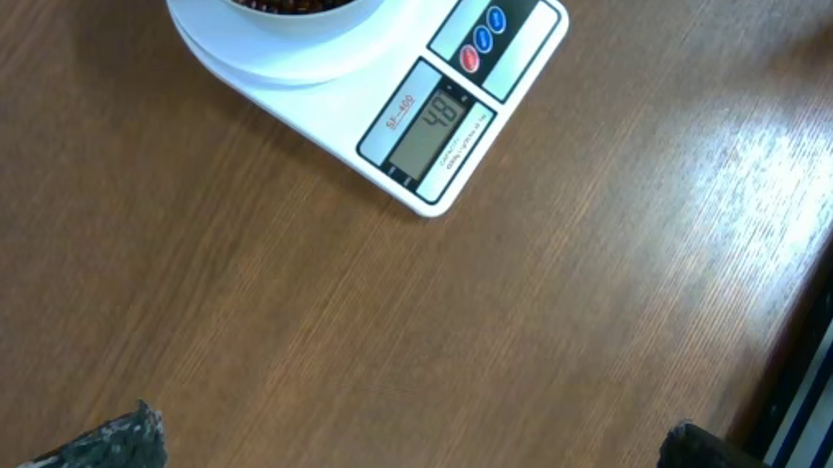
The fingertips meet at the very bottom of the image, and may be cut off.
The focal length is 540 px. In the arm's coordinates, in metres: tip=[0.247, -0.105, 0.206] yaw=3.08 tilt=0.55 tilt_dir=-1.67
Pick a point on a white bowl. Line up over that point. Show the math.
White bowl: at (326, 23)
Spot straight below the gripper: (410, 352)
Offset right in the picture ≈ -0.041 m
Offset up in the picture ≈ 0.159 m
Picture right, in the arm's axes = (cos(yaw), sin(yaw)) = (cos(3.08), sin(3.08)) = (-0.998, 0.062)
Picture up, in the arm's axes = (-sin(yaw), cos(yaw)) = (-0.062, -0.998)
Move = offset right · picture right + offset up · picture up = -0.041 · (-0.998, 0.062) + 0.159 · (-0.062, -0.998) = (0.031, -0.161) m
Goal = tip + move = (0.247, -0.105) + (0.031, -0.161) = (0.278, -0.266) m
Length of the move = √(0.031² + (-0.161)²) = 0.164 m
Lined up to begin with (within 0.02 m)? 0.164 ≥ 0.02, so no
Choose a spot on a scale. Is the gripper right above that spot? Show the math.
Scale: at (398, 89)
Spot straight below the gripper: (410, 352)
Offset right in the picture ≈ -0.007 m
Offset up in the picture ≈ 0.150 m
Picture right, in the arm's axes = (cos(yaw), sin(yaw)) = (cos(3.08), sin(3.08)) = (-0.998, 0.062)
Picture up, in the arm's axes = (-sin(yaw), cos(yaw)) = (-0.062, -0.998)
Move = offset right · picture right + offset up · picture up = -0.007 · (-0.998, 0.062) + 0.150 · (-0.062, -0.998) = (-0.002, -0.150) m
Goal = tip + move = (0.247, -0.105) + (-0.002, -0.150) = (0.245, -0.255) m
Length of the move = √((-0.002)² + (-0.150)²) = 0.150 m
Lined up (within 0.02 m)? 0.150 ≥ 0.02, so no
